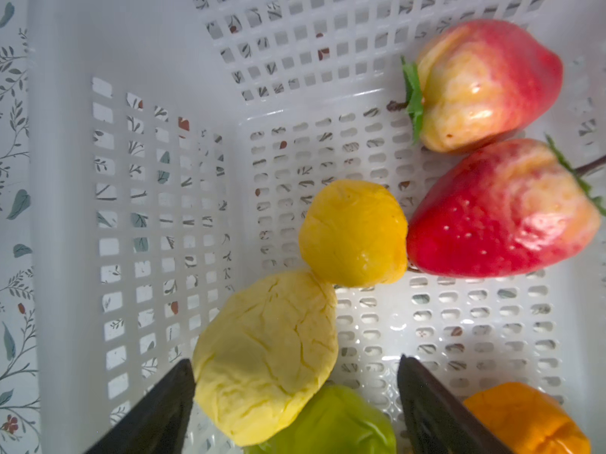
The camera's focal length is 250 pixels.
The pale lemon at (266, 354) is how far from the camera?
10 cm.
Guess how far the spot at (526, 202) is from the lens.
11 cm.
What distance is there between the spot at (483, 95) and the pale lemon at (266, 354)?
14 cm.
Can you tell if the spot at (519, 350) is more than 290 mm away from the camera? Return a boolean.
False
